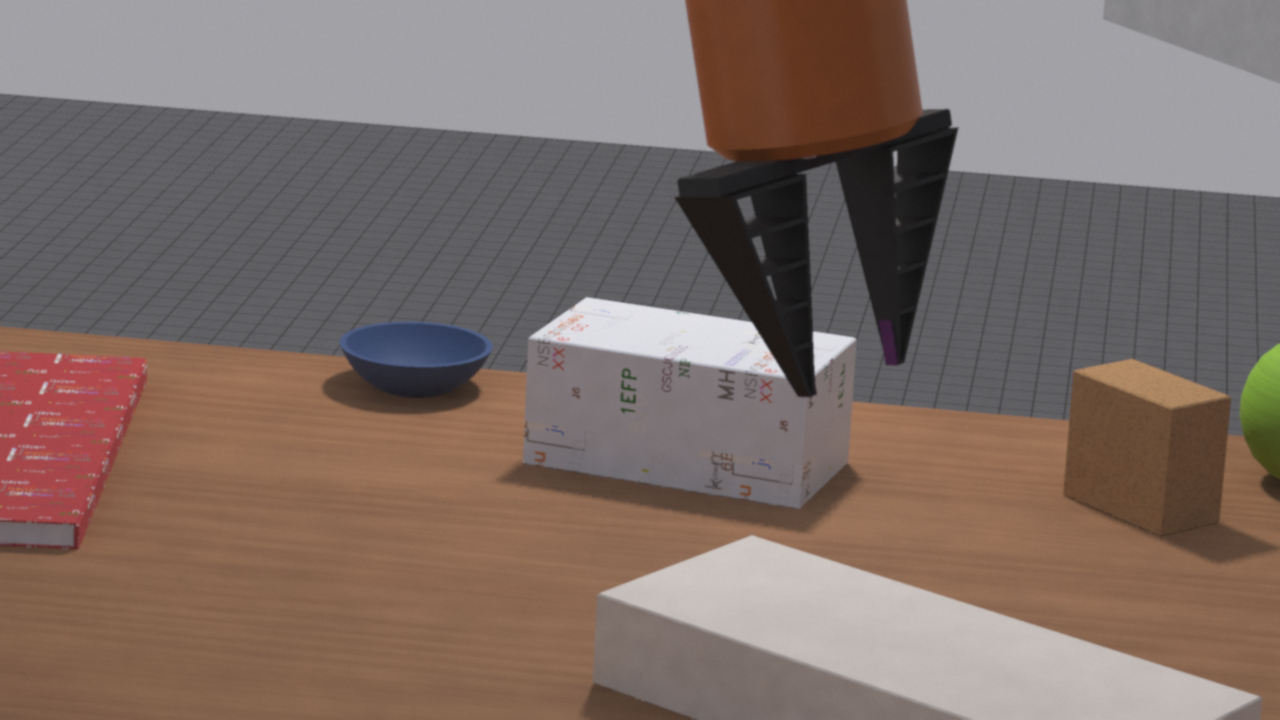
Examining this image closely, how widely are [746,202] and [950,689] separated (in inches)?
173.79

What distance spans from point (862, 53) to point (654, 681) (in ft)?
1.508

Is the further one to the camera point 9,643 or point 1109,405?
point 1109,405

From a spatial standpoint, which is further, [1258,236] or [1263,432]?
[1258,236]

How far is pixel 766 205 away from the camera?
125.0 centimetres

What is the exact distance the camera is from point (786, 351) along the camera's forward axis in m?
1.247

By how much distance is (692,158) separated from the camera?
6184mm

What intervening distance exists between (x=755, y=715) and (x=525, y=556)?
0.224 m

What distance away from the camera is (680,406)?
6.128 feet

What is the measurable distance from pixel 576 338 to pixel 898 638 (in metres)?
0.341

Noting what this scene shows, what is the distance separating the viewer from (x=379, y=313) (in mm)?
5312

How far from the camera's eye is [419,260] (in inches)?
219.10

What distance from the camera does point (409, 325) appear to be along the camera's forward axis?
2.037m

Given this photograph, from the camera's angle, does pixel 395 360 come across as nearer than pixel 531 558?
No

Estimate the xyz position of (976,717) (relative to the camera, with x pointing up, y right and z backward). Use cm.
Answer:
(-13.6, 12.8, -152.2)

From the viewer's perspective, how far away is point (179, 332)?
5188mm

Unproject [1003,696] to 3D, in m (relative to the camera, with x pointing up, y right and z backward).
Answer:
(-0.130, 0.140, -1.544)
